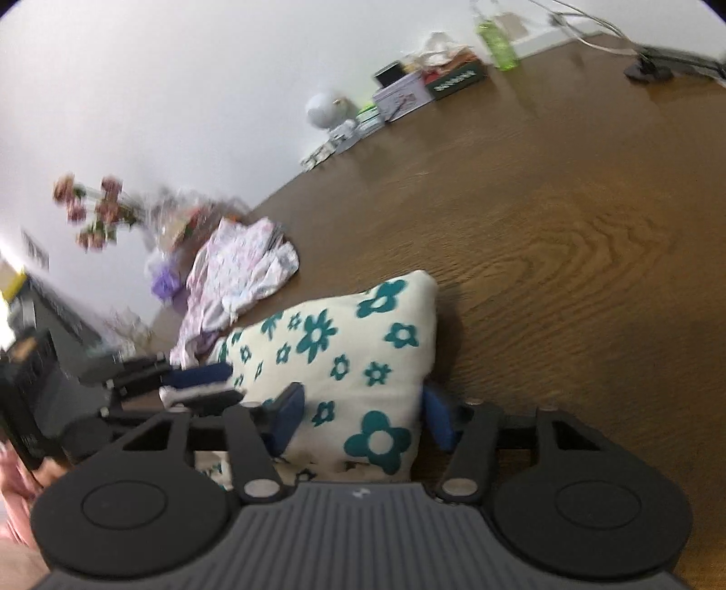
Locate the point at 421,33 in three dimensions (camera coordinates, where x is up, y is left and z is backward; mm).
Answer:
(503, -109, -473)

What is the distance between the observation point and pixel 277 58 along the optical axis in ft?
1.864

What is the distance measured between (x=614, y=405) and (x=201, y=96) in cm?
93.9

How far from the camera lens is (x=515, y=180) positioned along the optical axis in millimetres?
234

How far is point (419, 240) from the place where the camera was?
0.266 metres

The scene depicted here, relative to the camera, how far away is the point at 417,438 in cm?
13.2

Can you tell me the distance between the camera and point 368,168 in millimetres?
466

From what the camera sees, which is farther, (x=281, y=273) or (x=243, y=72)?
(x=243, y=72)

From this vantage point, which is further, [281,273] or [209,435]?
[281,273]

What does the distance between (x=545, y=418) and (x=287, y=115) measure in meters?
0.792

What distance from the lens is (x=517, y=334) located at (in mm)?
158

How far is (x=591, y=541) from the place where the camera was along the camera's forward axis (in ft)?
0.114

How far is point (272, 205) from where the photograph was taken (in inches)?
29.37

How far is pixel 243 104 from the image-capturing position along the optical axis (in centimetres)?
67.2

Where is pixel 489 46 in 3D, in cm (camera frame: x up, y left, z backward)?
(41.6, -20.4, -39.9)

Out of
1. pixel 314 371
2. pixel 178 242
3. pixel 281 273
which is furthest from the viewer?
pixel 178 242

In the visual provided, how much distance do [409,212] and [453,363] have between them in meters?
0.176

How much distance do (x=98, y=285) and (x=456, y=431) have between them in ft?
7.660

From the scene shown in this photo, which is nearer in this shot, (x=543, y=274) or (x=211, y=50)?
(x=543, y=274)

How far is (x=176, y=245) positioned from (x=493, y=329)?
91.2 cm

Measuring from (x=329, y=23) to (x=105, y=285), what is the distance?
1.947 m

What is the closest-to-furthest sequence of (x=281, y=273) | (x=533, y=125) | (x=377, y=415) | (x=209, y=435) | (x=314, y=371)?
(x=209, y=435) < (x=377, y=415) < (x=314, y=371) < (x=533, y=125) < (x=281, y=273)

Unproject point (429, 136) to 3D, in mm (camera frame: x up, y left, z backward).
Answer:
(225, -88, -408)
